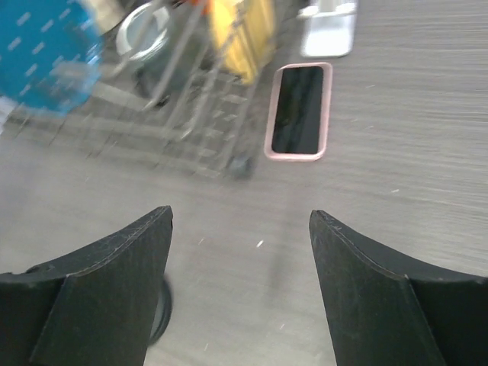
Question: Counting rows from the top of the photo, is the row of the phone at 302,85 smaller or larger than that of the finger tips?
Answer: smaller

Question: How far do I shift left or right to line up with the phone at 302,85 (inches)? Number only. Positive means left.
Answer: -3.3

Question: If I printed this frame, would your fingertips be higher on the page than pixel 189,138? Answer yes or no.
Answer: no

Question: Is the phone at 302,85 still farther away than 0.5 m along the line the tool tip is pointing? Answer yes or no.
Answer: no

